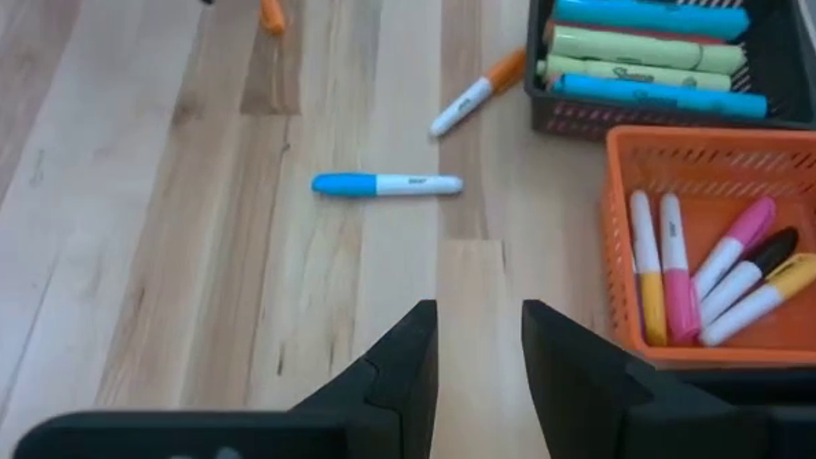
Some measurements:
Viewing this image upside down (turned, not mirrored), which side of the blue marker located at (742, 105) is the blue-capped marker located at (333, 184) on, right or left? right
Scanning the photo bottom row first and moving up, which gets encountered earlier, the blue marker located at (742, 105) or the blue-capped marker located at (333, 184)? the blue-capped marker
